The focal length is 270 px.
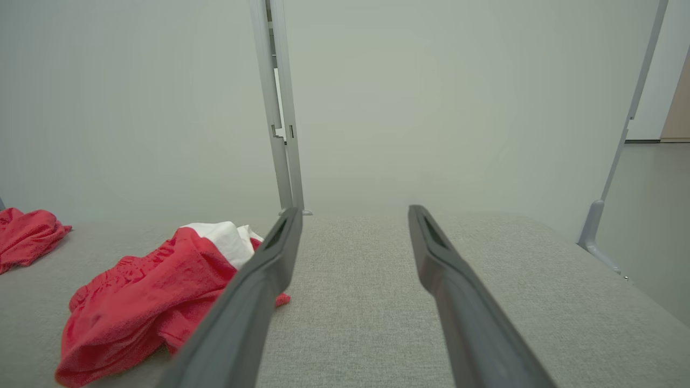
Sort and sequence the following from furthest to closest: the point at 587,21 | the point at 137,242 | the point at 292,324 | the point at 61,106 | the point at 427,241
1. the point at 61,106
2. the point at 587,21
3. the point at 137,242
4. the point at 292,324
5. the point at 427,241

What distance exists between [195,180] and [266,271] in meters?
0.864

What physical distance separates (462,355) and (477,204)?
0.848 meters

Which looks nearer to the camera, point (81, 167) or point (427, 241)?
point (427, 241)

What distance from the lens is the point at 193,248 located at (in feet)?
0.783

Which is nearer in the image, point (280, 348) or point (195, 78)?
point (280, 348)

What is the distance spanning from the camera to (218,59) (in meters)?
0.698

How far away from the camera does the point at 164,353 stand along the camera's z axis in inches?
9.61

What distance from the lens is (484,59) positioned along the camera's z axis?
0.676 m

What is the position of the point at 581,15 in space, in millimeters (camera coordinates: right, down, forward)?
(593, -445, 636)

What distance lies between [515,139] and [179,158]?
98.1 cm

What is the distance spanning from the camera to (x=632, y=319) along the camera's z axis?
0.260 metres

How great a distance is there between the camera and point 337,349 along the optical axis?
24.7cm

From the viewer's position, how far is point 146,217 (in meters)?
0.870

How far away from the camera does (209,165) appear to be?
2.631ft

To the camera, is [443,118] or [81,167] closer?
[443,118]

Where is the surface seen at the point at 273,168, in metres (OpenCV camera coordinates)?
(-0.216, -0.073, 0.802)

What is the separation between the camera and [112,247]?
1.381 feet

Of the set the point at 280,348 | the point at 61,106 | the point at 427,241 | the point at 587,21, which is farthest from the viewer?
the point at 61,106

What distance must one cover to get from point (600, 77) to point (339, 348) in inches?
36.75

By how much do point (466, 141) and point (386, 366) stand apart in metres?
0.672

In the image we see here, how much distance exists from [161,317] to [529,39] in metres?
0.904

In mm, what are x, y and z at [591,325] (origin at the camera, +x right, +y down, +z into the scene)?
(247, 133, 257)
